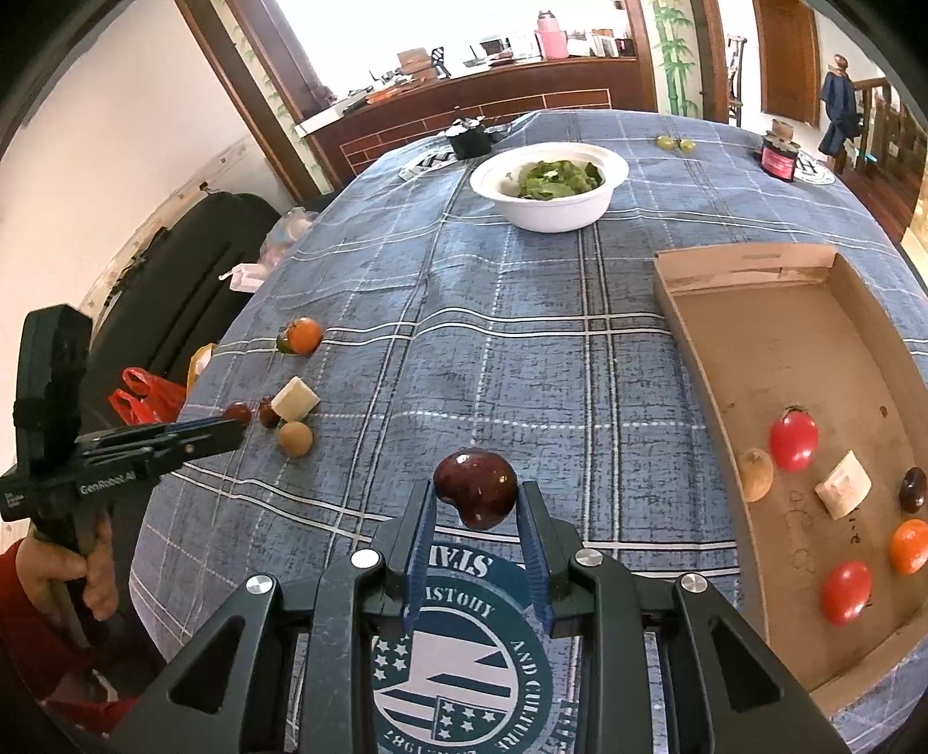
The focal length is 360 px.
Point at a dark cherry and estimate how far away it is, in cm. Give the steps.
Position in the image: (478, 482)
Edges: (449, 455), (507, 515)
Span in the image = √((507 - 449)² + (515 - 455)²) = 83 px
Real span ≈ 2.9 cm
Distance from the camera = focal length · real span / span in the image = 360 · 2.9 / 83 = 12.6 cm
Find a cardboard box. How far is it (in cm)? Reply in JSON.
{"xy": [775, 325], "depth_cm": 19.1}
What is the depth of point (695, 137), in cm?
34.9
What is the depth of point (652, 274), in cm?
24.9
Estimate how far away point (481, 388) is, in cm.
23.3
